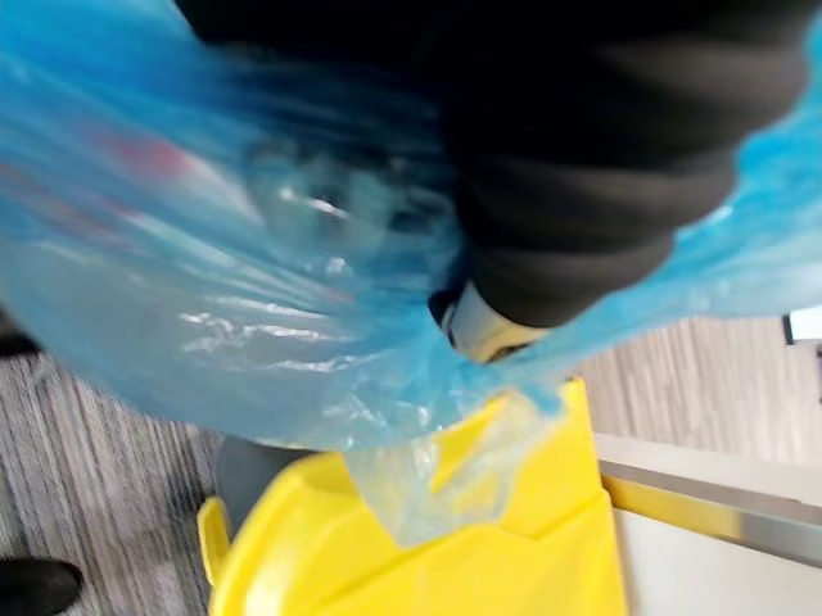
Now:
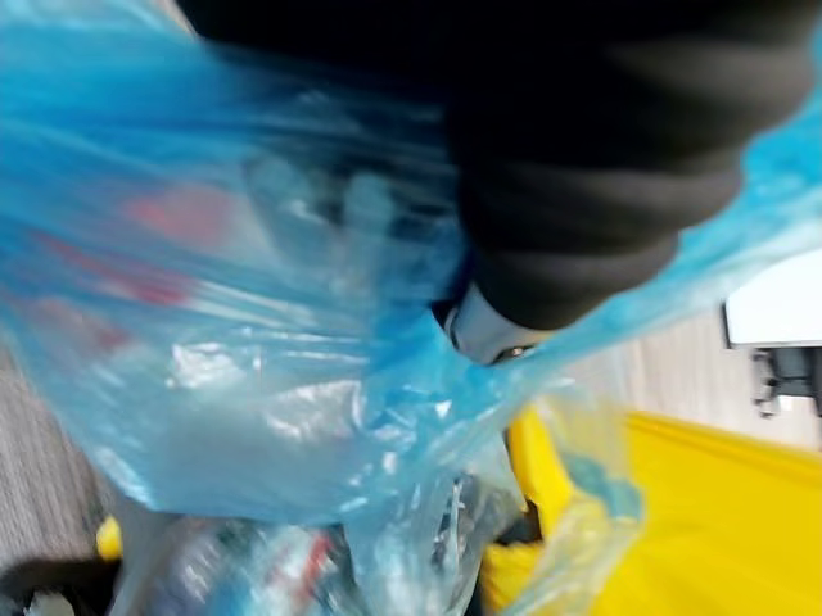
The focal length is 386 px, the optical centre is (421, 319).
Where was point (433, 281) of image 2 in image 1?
moved
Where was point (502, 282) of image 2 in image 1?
on the gripper
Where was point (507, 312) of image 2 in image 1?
on the gripper
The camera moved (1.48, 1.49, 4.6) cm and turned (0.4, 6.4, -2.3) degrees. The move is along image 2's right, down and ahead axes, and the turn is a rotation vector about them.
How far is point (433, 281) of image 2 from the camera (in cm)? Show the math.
Same point in image 1: it moved, so can't triangulate
Depth by eye: about 12.1 cm
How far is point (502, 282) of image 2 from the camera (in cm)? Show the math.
Same point in image 1: it moves with the camera, so can't triangulate
Depth by eye: about 7.8 cm
